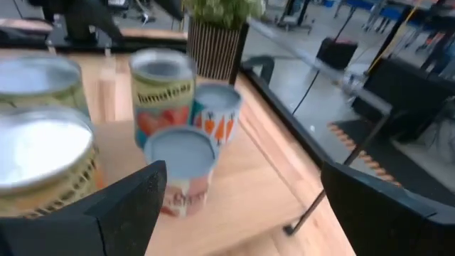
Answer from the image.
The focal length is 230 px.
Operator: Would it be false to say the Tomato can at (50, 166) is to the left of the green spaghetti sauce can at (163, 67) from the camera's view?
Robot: No.
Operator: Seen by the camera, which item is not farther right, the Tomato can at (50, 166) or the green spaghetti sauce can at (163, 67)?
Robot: The Tomato can.
